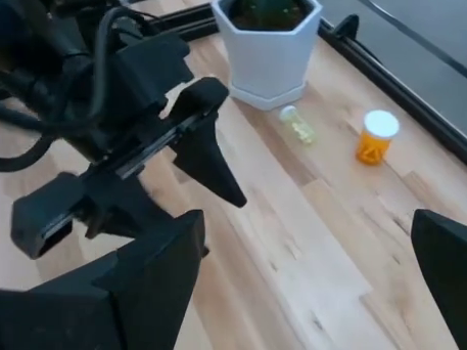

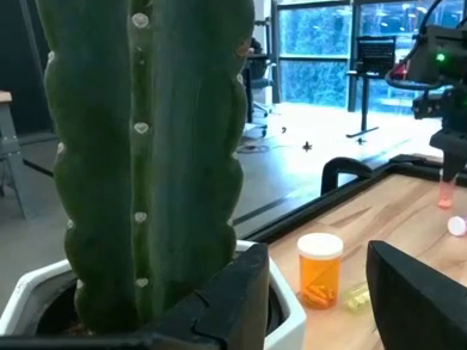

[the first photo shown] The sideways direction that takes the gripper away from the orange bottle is left.
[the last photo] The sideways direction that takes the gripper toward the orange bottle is right.
